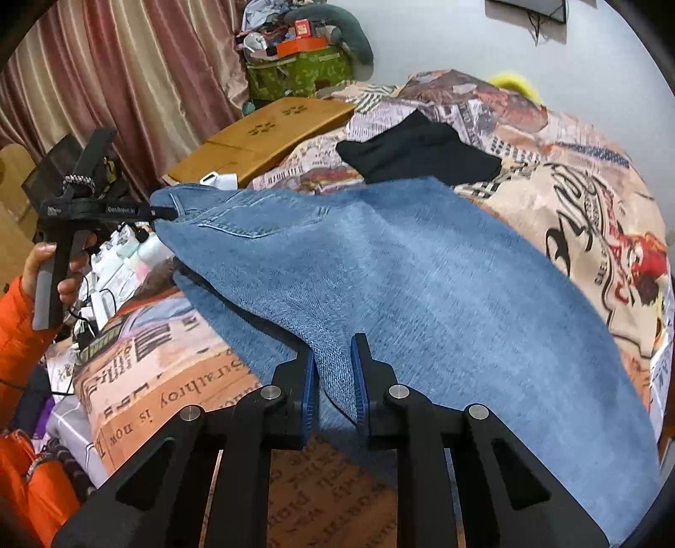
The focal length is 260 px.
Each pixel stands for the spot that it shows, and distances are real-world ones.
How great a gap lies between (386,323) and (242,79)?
6.235 feet

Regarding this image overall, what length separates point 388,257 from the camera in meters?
0.171

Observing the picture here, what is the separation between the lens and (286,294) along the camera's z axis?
0.156m

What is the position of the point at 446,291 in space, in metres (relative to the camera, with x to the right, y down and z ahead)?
(0.071, 0.007, 0.150)

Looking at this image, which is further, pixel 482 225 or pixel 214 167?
pixel 214 167

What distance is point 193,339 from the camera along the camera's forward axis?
0.147 metres

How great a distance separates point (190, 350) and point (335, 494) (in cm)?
11.4

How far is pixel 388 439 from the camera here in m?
0.063

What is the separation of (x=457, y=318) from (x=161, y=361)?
180 millimetres

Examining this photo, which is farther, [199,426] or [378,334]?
[378,334]

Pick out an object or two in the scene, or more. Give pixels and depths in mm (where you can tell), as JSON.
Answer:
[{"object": "black garment", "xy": [418, 154], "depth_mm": 428}, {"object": "newsprint-patterned bedspread", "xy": [570, 202]}, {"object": "jeans", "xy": [422, 274], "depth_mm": 159}]

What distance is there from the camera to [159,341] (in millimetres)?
144

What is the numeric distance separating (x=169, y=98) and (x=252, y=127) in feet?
3.275

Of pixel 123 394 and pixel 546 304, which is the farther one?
pixel 546 304

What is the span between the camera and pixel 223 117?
1300mm

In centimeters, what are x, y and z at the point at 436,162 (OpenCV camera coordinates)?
(19.1, -21.3, 40.7)

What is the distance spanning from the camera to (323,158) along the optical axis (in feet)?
1.410

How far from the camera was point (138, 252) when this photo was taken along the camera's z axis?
15.81 inches
